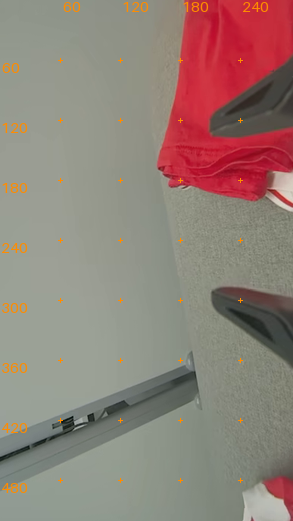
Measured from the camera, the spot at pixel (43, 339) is 638 mm away.
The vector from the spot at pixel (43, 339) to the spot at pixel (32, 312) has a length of 47 mm.
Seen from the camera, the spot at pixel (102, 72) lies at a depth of 645 mm.
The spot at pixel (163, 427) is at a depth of 718 mm.
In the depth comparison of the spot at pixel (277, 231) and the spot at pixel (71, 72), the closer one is the spot at pixel (277, 231).
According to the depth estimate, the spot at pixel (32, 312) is 628 mm from the camera.
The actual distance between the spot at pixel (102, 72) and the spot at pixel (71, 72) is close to 54 mm.
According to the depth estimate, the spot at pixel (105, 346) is 678 mm from the camera.
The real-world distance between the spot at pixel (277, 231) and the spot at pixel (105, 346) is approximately 481 mm.
